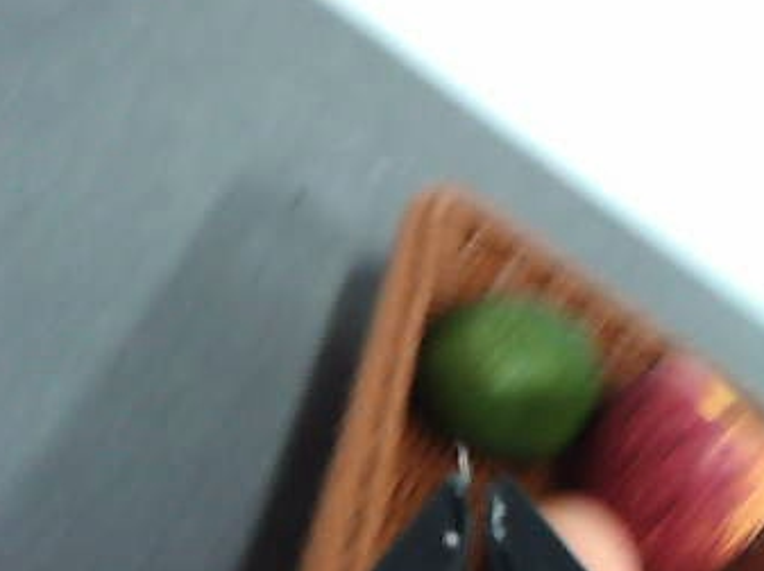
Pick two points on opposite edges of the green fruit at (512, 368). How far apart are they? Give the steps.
Real span ≈ 6.0 cm
Opposite edges: (477, 450), (543, 298)
Span in pixels = √((543 - 477)² + (450 - 298)²) = 166 px
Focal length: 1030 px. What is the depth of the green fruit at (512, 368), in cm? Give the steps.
Depth = focal length × real span / span in pixels = 1030 × 6.0 / 166 = 37.2 cm
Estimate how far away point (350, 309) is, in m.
0.426
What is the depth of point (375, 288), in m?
0.454
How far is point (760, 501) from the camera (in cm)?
36.7
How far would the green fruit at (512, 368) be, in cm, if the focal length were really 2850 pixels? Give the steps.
Depth = focal length × real span / span in pixels = 2850 × 6.0 / 166 = 103.0 cm
